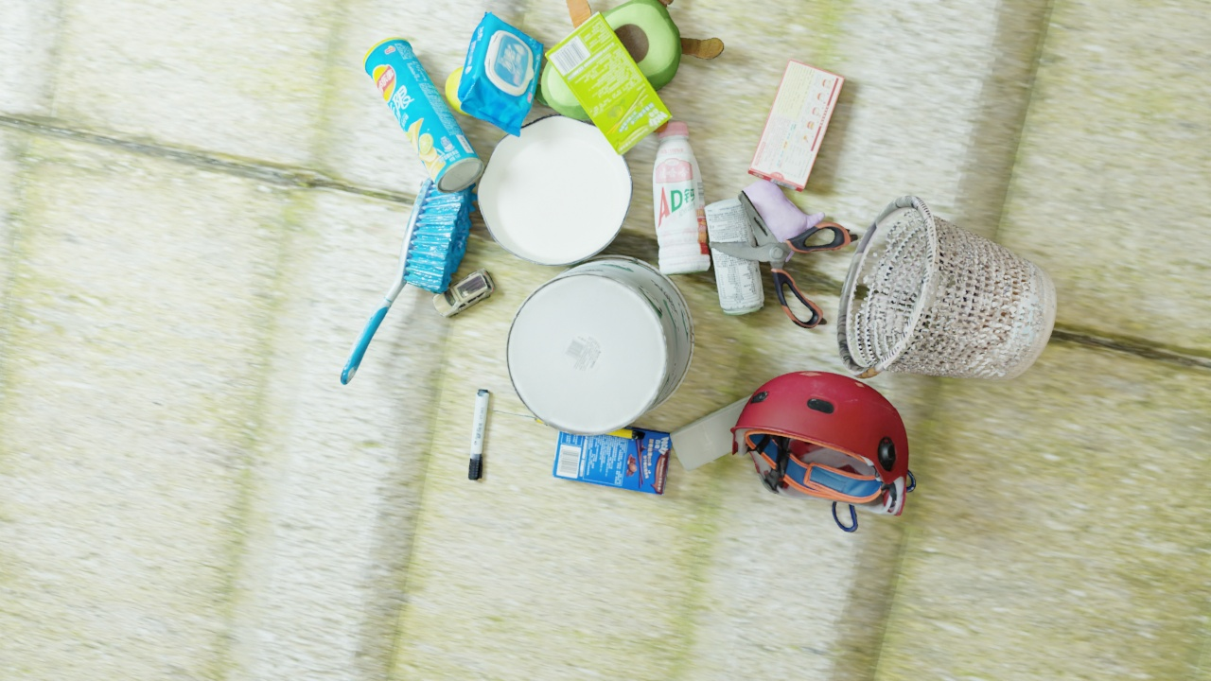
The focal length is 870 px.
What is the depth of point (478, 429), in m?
1.214
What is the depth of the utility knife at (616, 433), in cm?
117.6
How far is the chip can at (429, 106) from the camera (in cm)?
114.7
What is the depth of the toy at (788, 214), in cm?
114.4
